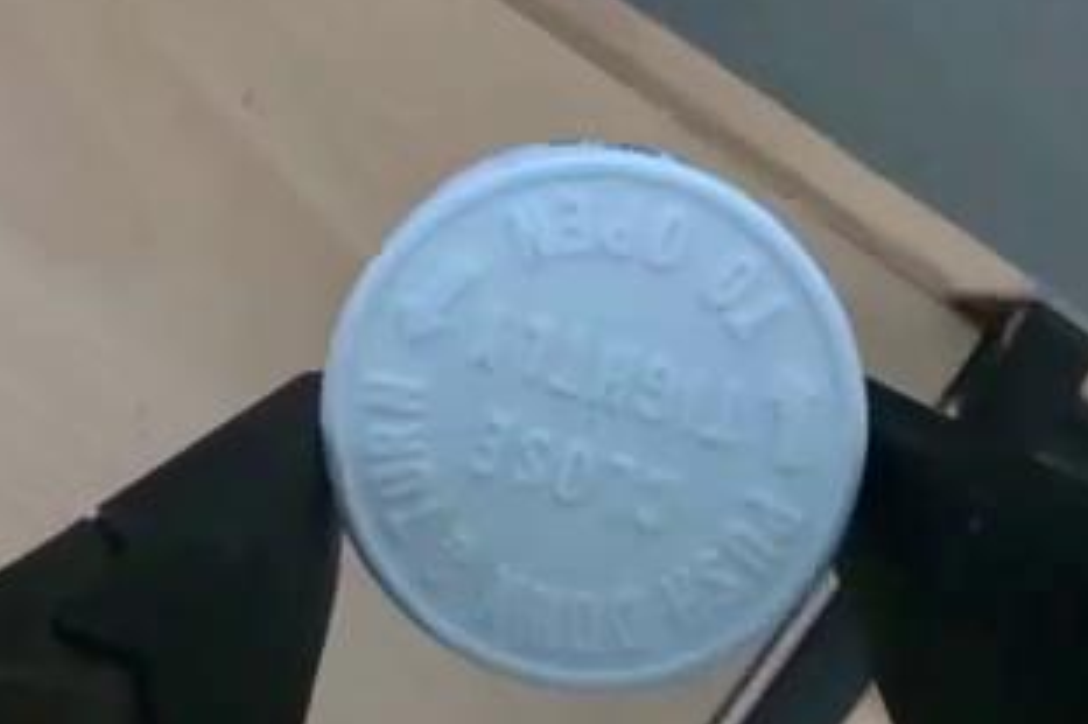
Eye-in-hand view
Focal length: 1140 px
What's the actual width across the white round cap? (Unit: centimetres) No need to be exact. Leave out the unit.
4
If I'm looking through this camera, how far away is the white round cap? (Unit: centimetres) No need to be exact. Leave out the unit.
9
